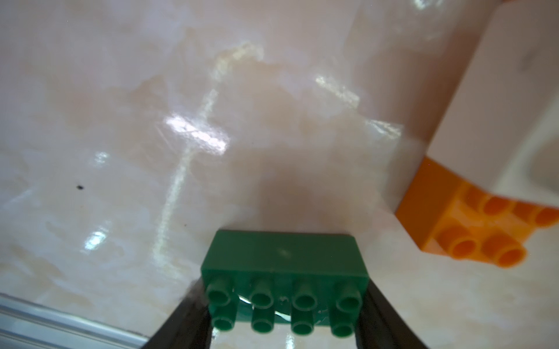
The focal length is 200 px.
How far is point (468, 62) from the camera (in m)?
0.062
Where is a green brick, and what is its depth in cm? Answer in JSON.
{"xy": [266, 270], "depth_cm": 7.2}
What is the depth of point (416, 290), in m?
0.105
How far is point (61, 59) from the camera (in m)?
0.064
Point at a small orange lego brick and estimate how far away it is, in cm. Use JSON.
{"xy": [463, 223], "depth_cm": 6.0}
